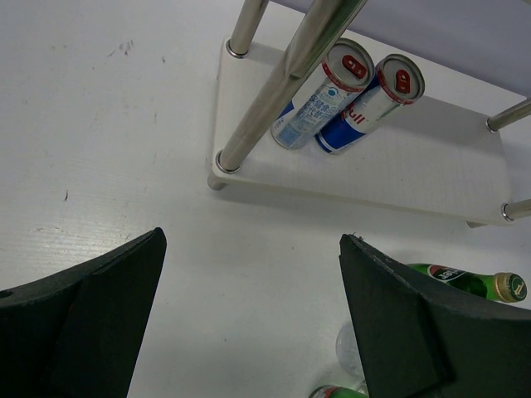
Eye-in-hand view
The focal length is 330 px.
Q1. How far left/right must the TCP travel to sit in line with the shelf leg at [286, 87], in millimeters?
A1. Should be 20 mm to the right.

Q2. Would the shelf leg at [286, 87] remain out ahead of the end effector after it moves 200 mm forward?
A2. No

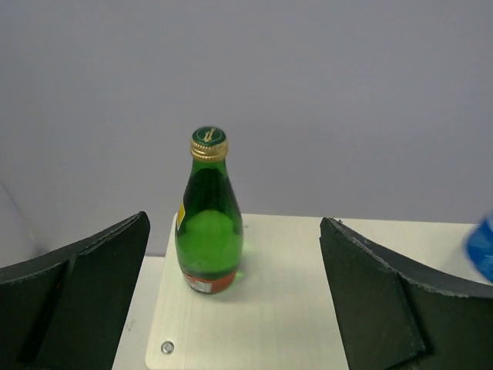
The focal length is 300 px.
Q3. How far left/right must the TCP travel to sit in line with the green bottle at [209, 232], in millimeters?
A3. Should be 28 mm to the left.

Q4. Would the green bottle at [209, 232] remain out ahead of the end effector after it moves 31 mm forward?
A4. Yes

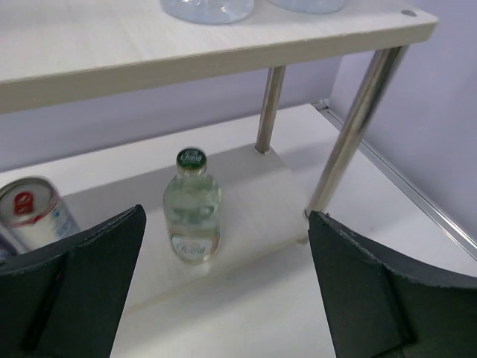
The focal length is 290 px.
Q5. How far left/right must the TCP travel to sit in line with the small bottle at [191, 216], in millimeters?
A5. Should be 42 mm to the left.

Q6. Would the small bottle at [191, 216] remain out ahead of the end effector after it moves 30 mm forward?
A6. Yes

